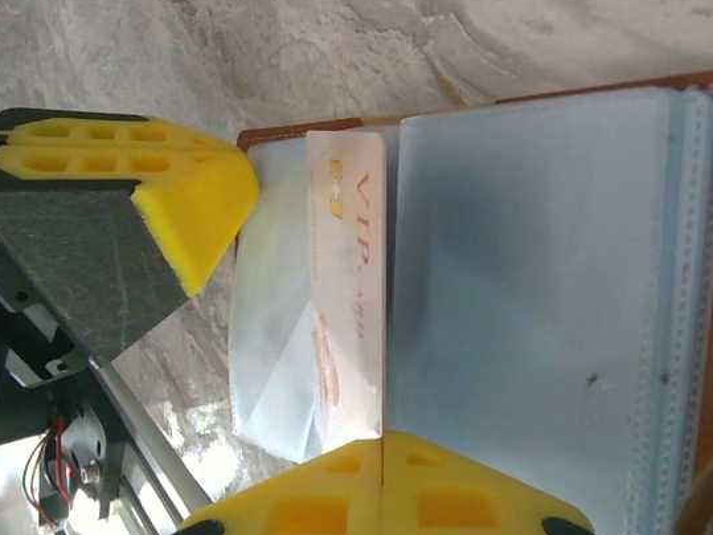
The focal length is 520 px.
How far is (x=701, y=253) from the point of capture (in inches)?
3.05

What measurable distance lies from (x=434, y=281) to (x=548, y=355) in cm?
2.8

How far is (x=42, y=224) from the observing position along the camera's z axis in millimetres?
121

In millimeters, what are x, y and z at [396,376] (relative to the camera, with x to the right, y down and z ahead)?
(9, 25, 120)

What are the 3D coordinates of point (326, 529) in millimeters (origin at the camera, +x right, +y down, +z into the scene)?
(-4, 37, 73)

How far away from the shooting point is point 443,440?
0.373 ft

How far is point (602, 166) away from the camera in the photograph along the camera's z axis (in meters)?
0.082

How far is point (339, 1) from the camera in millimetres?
145

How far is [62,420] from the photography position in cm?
33.6

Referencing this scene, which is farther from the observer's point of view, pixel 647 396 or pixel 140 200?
pixel 140 200

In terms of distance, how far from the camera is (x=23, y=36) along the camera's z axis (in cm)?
38.2

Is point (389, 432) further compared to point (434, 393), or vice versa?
point (434, 393)

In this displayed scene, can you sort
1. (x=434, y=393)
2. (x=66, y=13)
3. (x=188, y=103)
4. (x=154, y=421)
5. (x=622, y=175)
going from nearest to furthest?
(x=622, y=175) < (x=434, y=393) < (x=188, y=103) < (x=154, y=421) < (x=66, y=13)

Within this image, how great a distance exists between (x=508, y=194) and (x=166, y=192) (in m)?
0.082

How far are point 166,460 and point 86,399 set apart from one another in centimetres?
8.4

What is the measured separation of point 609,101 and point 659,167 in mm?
13

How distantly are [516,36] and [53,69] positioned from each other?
333mm

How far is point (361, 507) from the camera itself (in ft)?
0.220

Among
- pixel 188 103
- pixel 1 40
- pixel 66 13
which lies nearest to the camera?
pixel 188 103

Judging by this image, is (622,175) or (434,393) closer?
(622,175)

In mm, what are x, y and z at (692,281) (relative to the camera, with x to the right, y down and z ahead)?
(53, 2, 78)

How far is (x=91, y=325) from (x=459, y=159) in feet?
0.343

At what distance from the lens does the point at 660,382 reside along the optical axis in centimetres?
8.2
